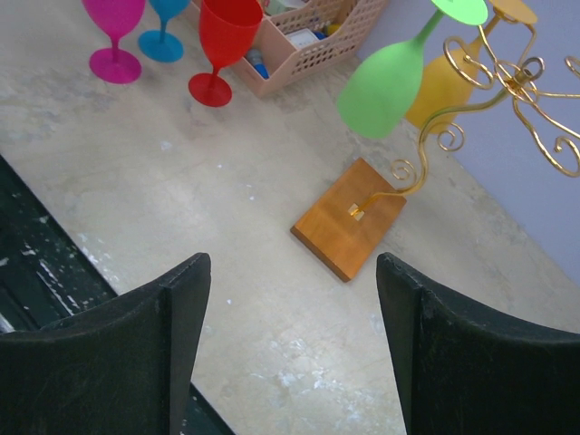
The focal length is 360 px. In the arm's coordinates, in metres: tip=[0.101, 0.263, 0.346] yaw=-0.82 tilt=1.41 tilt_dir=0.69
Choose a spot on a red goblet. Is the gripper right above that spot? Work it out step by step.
Red goblet: at (230, 45)
Spot straight below the gripper: (195, 364)
Error right in the image ≈ -0.021 m, after correcting for the viewing angle (in raw pixels, the point is right of the landing spot)
Error up in the image ≈ 0.393 m
Image right, in the arm's axes = (cos(yaw), sin(yaw)) = (cos(-0.82), sin(-0.82)) = (0.682, -0.731)
Image up, in the arm's axes = (-sin(yaw), cos(yaw)) = (0.731, 0.682)
Move = error right × image right + error up × image up = -0.021 × (0.682, -0.731) + 0.393 × (0.731, 0.682) = (0.273, 0.283) m
New position = tip + move = (0.101, 0.263) + (0.273, 0.283) = (0.374, 0.546) m
Length of the move = √(0.273² + 0.283²) = 0.393 m
Lined up (within 0.02 m)? 0.393 ≥ 0.02, so no
